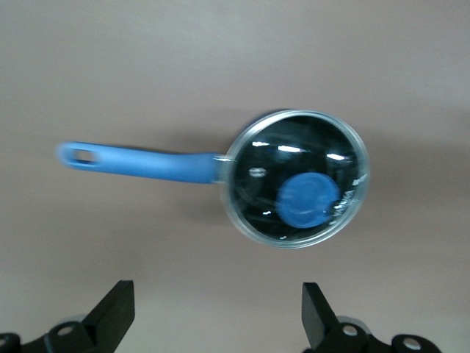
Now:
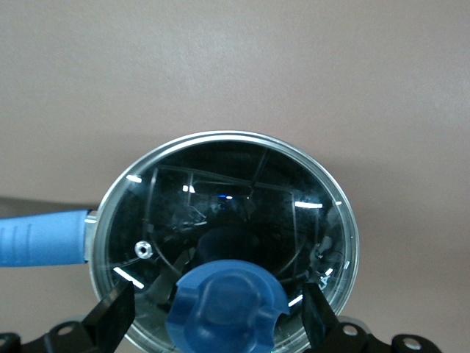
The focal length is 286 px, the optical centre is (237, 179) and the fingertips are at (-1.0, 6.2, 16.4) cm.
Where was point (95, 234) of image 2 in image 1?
[229, 165]
